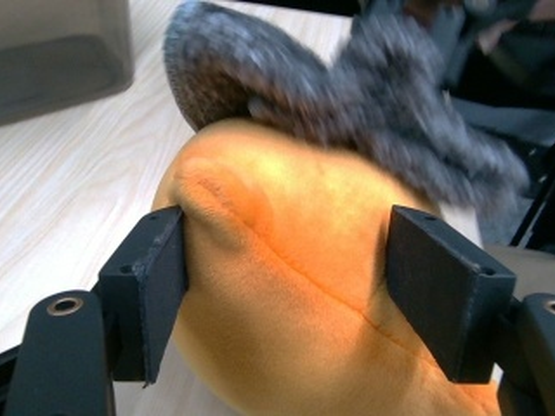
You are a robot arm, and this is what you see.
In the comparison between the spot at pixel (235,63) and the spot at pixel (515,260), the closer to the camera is the spot at pixel (235,63).
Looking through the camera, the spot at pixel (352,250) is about 9.8 centimetres away.
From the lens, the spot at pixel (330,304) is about 9.4 centimetres away.
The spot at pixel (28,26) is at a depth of 23.5 centimetres.
